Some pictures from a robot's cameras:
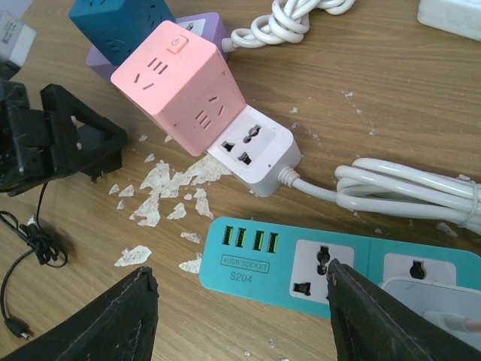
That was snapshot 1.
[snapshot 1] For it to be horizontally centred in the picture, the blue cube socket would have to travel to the right.
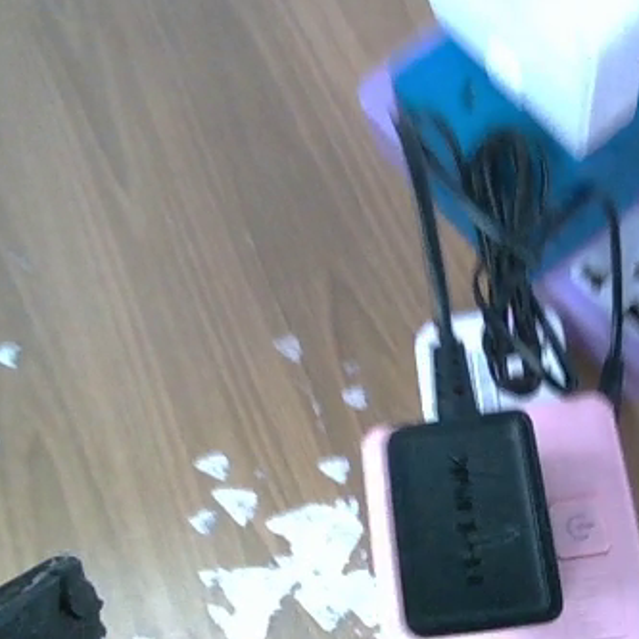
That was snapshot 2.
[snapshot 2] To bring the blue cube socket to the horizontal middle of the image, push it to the left.
